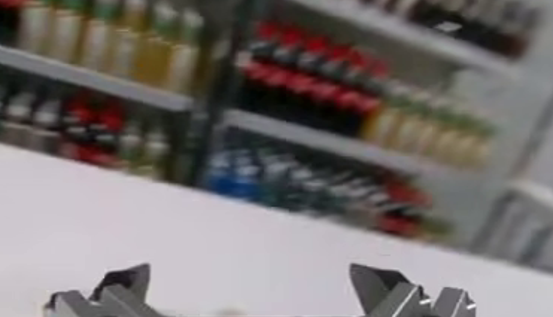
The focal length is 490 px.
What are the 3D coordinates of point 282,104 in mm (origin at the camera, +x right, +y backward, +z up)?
(12, -1378, 150)

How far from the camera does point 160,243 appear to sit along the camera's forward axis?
49.0cm

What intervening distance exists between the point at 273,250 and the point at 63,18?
871mm

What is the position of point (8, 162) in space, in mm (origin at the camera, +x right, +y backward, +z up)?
(-290, -499, -5)

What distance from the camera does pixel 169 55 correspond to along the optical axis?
3.909 feet

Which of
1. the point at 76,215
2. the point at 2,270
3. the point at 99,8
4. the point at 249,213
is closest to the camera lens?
the point at 2,270

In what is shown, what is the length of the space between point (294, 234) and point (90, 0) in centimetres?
86.7

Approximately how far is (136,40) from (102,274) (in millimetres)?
856

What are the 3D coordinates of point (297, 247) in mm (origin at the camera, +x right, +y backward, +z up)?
(23, -609, -109)

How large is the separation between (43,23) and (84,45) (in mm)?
104

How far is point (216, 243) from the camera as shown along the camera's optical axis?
21.09 inches

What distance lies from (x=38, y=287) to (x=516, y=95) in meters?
1.578

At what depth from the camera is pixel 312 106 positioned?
141.5 centimetres

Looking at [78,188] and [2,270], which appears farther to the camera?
[78,188]

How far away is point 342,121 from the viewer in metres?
1.455

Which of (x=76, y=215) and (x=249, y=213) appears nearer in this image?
(x=76, y=215)

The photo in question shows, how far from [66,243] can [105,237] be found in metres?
0.042

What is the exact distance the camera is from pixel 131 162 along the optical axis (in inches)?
48.90

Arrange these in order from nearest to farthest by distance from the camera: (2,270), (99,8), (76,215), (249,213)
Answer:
1. (2,270)
2. (76,215)
3. (249,213)
4. (99,8)

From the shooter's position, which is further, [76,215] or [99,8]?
[99,8]

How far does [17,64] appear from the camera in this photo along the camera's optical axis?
108.7 centimetres

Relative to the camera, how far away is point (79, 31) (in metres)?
1.135

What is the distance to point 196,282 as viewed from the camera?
46.0 centimetres
